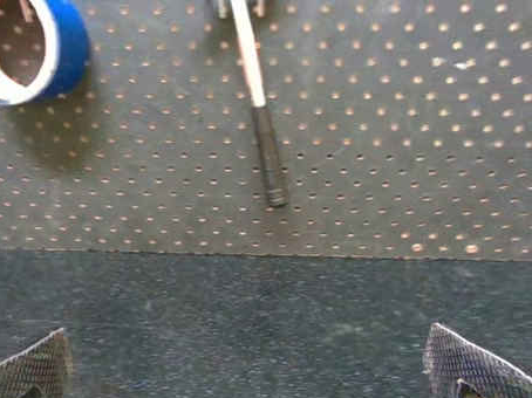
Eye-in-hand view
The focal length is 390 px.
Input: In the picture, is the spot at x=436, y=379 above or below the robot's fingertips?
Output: below
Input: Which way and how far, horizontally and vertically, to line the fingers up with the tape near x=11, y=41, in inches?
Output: 7.9 inches left; 2.0 inches up
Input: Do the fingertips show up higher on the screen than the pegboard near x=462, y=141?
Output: no
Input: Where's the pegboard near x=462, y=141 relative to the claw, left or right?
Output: right
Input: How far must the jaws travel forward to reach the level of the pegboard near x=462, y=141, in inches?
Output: approximately 9.7 inches
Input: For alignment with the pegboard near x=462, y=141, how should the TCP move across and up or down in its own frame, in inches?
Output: 7.0 inches right; 1.0 inches down
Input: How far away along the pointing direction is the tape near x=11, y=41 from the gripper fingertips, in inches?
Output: approximately 10.5 inches
